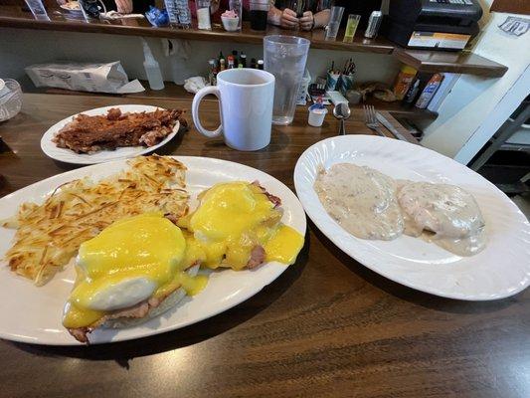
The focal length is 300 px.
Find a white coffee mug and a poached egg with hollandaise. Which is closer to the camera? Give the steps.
White coffee mug: at (241, 107), depth ≈ 35.6 cm
Poached egg with hollandaise: at (131, 274), depth ≈ 22.2 cm
Comparison: 22.2 < 35.6
Answer: poached egg with hollandaise
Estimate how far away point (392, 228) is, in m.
0.317
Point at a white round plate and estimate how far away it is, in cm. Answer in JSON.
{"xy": [101, 153], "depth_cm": 36.2}
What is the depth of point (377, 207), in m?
0.335
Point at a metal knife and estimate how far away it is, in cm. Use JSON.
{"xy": [390, 127], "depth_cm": 48.0}
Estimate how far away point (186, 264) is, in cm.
24.0
